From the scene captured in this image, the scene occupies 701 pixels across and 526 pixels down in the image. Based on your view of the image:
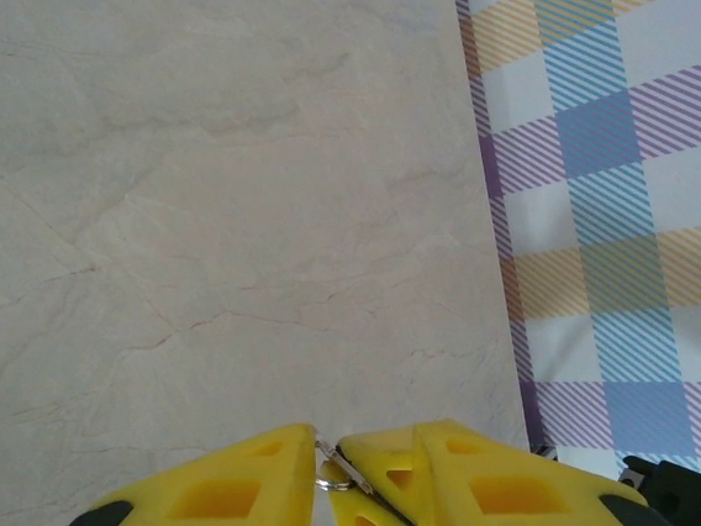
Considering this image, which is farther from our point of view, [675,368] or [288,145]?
[675,368]

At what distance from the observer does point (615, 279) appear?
59.2 cm

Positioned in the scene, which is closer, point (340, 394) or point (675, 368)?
point (340, 394)

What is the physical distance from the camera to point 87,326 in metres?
0.25

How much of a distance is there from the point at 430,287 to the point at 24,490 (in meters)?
0.36

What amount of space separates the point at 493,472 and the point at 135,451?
238 mm

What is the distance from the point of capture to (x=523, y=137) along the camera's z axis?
2.153ft

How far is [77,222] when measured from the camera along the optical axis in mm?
250

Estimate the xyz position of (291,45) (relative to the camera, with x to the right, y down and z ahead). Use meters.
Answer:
(-0.047, -0.175, 0.388)

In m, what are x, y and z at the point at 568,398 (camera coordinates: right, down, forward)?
(0.292, 0.181, 0.640)

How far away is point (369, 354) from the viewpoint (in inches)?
15.79

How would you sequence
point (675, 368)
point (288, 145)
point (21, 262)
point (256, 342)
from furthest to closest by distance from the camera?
1. point (675, 368)
2. point (288, 145)
3. point (256, 342)
4. point (21, 262)

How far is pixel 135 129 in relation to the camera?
28.1 cm

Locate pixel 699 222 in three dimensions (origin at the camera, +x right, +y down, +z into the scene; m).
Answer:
(0.392, -0.045, 0.532)

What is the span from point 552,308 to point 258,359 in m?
0.47

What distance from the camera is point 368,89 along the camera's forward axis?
45.6 centimetres

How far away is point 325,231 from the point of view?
1.262 ft

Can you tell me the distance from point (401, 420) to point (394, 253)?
148 mm

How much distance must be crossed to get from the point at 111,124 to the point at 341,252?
0.19 metres

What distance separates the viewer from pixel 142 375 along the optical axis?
0.26m

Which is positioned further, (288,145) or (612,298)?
(612,298)

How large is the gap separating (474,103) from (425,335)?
1.302 ft

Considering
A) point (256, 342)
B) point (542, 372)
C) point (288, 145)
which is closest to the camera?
point (256, 342)
